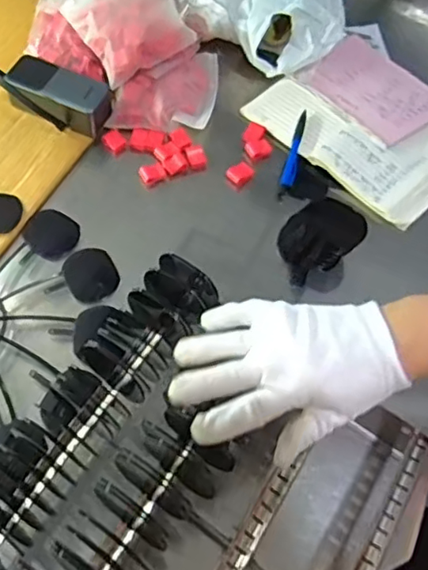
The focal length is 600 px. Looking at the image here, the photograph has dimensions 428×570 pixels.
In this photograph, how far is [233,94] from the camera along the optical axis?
886 millimetres

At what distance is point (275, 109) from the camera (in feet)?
2.506

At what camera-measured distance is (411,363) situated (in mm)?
480

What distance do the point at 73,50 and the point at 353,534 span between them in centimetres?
60.0

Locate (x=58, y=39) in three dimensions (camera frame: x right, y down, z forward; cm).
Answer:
(-20.1, -31.9, 71.9)

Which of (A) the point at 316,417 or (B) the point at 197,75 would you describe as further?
(B) the point at 197,75

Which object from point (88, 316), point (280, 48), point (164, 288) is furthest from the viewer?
point (280, 48)

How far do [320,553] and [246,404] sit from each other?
0.555 ft

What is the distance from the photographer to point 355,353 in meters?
0.456

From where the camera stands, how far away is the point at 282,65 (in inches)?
30.41

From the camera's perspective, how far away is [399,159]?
29.06 inches

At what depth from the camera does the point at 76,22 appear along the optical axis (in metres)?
0.714

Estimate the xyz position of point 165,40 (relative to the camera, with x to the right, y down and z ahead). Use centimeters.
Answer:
(-6.0, -31.1, 72.1)

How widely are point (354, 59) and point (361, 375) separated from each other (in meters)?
0.519

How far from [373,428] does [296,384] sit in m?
0.166

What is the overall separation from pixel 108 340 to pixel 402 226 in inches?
13.74

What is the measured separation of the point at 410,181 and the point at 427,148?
0.056 meters

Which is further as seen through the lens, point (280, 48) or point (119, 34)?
point (280, 48)

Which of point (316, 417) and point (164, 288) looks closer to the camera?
point (316, 417)

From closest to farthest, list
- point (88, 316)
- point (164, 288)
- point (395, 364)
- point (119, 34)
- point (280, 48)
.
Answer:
point (395, 364) < point (164, 288) < point (88, 316) < point (119, 34) < point (280, 48)

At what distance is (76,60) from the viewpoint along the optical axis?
0.721 meters

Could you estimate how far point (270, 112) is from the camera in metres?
0.761

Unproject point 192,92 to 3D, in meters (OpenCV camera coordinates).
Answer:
(-0.027, -0.247, 0.742)
